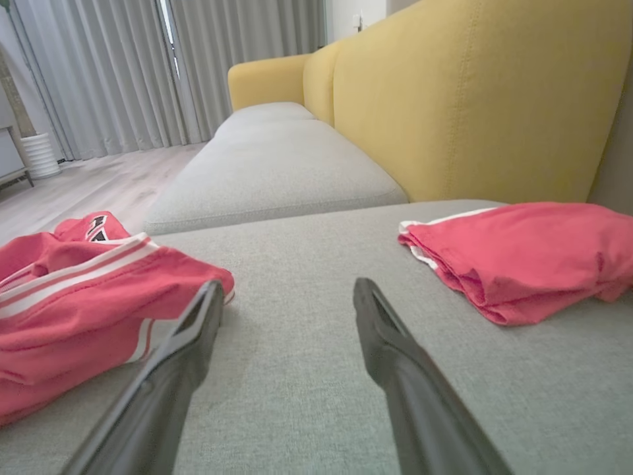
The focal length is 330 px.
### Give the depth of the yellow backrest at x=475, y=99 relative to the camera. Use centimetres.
It's 55 centimetres away.

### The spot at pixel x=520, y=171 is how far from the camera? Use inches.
I'd say 24 inches.

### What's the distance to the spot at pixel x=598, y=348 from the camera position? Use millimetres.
Depth: 227 millimetres.

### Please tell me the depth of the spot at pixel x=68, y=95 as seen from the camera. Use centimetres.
The camera is 319 centimetres from the spot at pixel x=68, y=95.

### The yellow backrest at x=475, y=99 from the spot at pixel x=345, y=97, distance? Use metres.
They're about 0.84 metres apart.

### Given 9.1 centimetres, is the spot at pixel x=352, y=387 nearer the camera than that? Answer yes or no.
no

